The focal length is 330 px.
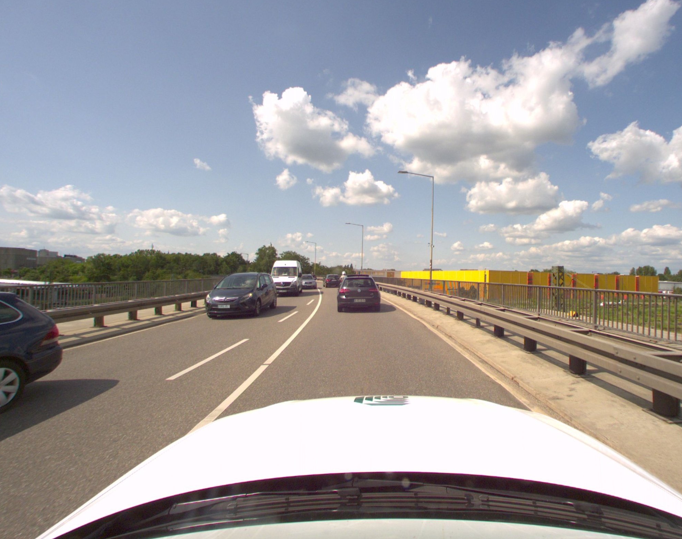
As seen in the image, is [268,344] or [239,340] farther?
[239,340]

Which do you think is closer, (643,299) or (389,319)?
(643,299)

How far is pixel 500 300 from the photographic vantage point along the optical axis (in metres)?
12.6

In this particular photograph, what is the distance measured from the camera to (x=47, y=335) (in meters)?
4.88

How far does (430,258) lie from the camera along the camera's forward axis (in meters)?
23.5

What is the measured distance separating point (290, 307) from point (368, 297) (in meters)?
4.72

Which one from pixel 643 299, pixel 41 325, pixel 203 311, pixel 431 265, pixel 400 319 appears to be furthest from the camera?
pixel 431 265

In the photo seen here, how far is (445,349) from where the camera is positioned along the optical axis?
6236 mm

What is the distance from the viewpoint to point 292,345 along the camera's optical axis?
7152mm

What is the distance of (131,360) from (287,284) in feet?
53.8

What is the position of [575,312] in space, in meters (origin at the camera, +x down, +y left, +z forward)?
(1.38, -7.59, 9.98)

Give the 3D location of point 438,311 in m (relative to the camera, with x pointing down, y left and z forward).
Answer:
(1.47, -3.53, 11.64)

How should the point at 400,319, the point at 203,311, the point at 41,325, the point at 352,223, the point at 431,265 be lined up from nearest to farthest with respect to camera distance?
the point at 41,325 → the point at 400,319 → the point at 203,311 → the point at 431,265 → the point at 352,223

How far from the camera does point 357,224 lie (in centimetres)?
4940

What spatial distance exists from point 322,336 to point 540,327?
4.94m

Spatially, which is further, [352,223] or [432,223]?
[352,223]

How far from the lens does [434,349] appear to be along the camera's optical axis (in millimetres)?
6278

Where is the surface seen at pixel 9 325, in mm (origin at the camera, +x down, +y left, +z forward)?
(661, 3957, 4478)

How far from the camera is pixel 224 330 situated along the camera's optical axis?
9729mm

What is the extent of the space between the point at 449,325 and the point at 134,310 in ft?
31.1

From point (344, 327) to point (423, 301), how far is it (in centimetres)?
654

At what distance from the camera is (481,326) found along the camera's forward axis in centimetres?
803

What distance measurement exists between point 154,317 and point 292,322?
197 inches
